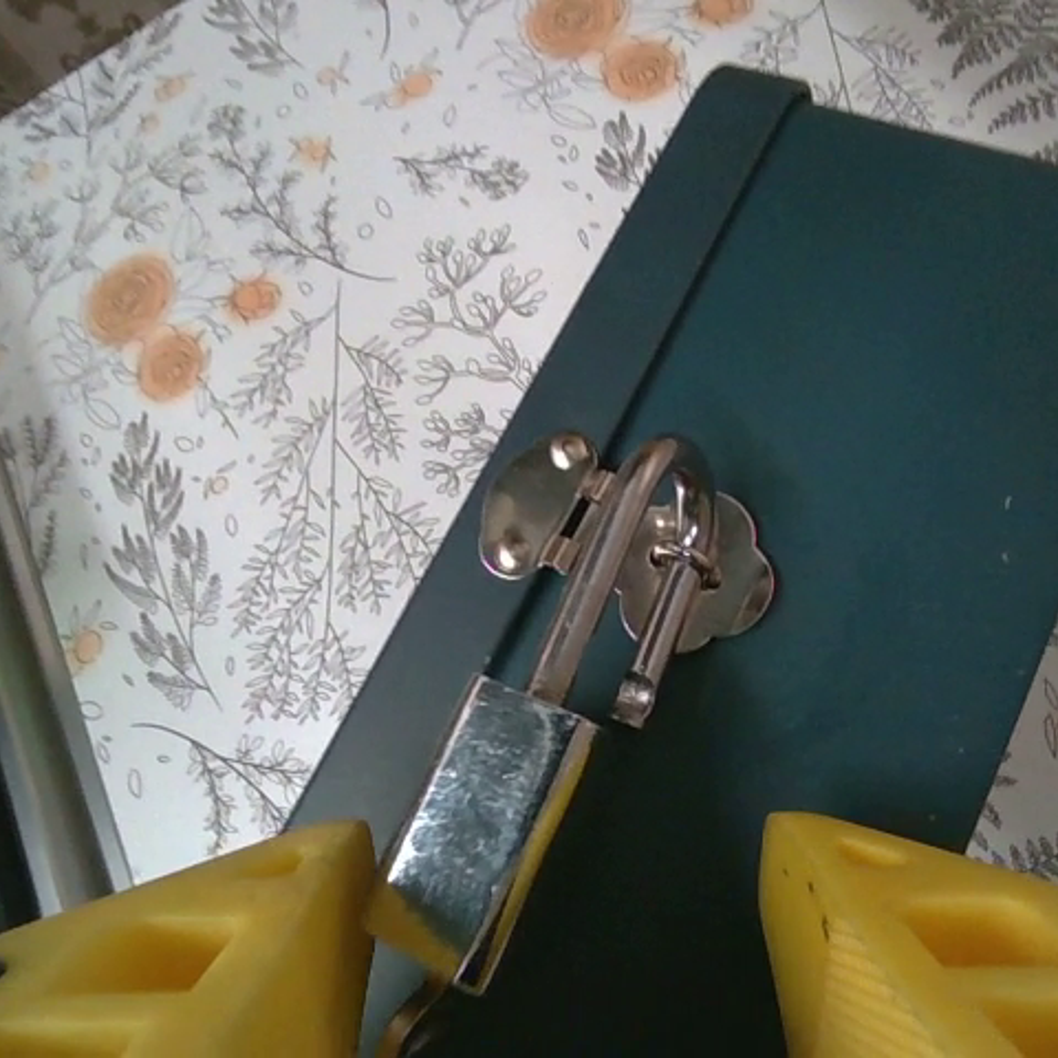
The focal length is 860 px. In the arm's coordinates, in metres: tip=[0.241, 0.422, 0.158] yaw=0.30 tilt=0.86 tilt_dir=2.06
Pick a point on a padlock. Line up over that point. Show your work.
Padlock: at (497, 847)
Going straight down, the gripper lands at: (568, 856)
Gap right in the image ~ -0.004 m
Gap up in the image ~ 0.001 m
Image right, in the arm's axes = (cos(yaw), sin(yaw)) = (cos(0.30), sin(0.30)) = (0.955, 0.296)
Image up, in the arm's axes = (-sin(yaw), cos(yaw)) = (-0.296, 0.955)
Move = gap right * image right + gap up * image up = -0.004 * (0.955, 0.296) + 0.001 * (-0.296, 0.955) = (-0.004, 0.000) m
Target = tip + move = (0.241, 0.422) + (-0.004, 0.000) = (0.237, 0.422) m
Distance to move = sqrt((-0.004)**2 + 0.000**2) = 0.004 m
Lined up already (within 0.02 m)? 0.004 < 0.02, so yes
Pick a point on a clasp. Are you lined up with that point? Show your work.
Clasp: at (622, 554)
Going straight down, the gripper lands at: (568, 856)
Gap right in the image ~ 0.008 m
Gap up in the image ~ 0.033 m
Image right, in the arm's axes = (cos(yaw), sin(yaw)) = (cos(0.30), sin(0.30)) = (0.955, 0.296)
Image up, in the arm's axes = (-sin(yaw), cos(yaw)) = (-0.296, 0.955)
Move = gap right * image right + gap up * image up = 0.008 * (0.955, 0.296) + 0.033 * (-0.296, 0.955) = (-0.002, 0.034) m
Target = tip + move = (0.241, 0.422) + (-0.002, 0.034) = (0.239, 0.456) m
Distance to move = sqrt((-0.002)**2 + 0.034**2) = 0.034 m
Lined up (within 0.02 m)? 0.034 >= 0.02, so no
